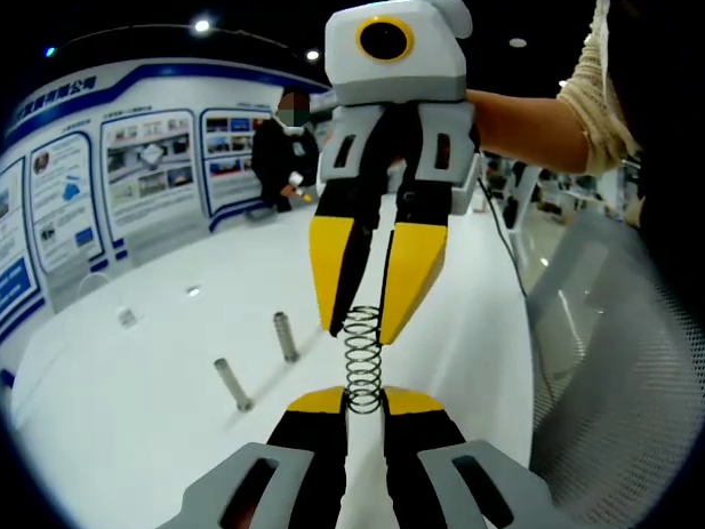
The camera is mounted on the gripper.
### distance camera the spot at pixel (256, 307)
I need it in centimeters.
I'd say 35.6 cm.

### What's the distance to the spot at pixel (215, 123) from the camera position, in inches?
Maybe 71.8 in.

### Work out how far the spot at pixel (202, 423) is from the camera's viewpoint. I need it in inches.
About 6.2 in from the camera.

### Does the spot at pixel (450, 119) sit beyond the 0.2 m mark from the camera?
No

